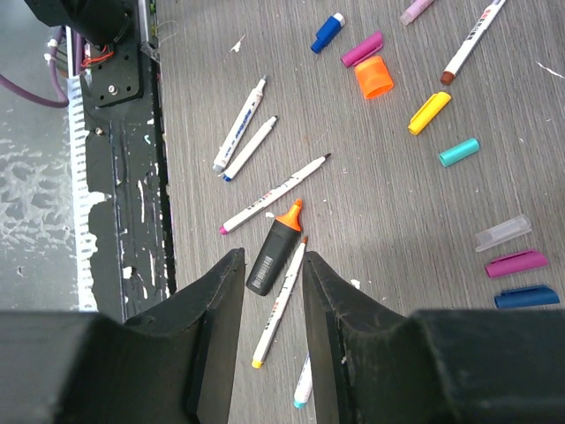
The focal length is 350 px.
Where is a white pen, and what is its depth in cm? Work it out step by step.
Pixel: (234, 136)
Edges: (216, 171), (266, 76)
Span in pixels = sqrt((266 - 216)^2 + (171 - 76)^2) = 107 px
Real span: about 11.1 cm
Distance = focal length * real span / span in pixels = 350 * 11.1 / 107 = 36.3 cm
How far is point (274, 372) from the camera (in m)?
0.34
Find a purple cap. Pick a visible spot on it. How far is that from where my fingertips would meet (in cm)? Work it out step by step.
Where the fingertips would meet: pixel (272, 257), depth: about 14.9 cm
Purple cap: pixel (372, 44), depth: about 32.2 cm
Ahead = object depth - fingertip depth = 32.2 - 14.9 = 17.3 cm
Right of the fingertips: about 9.0 cm
Down from the fingertips: about -17.8 cm
Total distance = sqrt(ahead^2 + right^2 + down^2) = sqrt(17.3^2 + 9.0^2 + (-17.8)^2) = 26.4 cm
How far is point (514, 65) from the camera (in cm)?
29.3
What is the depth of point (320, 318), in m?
0.08
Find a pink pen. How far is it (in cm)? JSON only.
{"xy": [407, 15], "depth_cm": 31.6}
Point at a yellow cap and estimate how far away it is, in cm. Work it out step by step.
Pixel: (440, 99)
Edges: (409, 131), (445, 93)
Span in pixels = sqrt((445 - 409)^2 + (131 - 93)^2) = 52 px
Real span: about 4.3 cm
Distance = focal length * real span / span in pixels = 350 * 4.3 / 52 = 28.9 cm
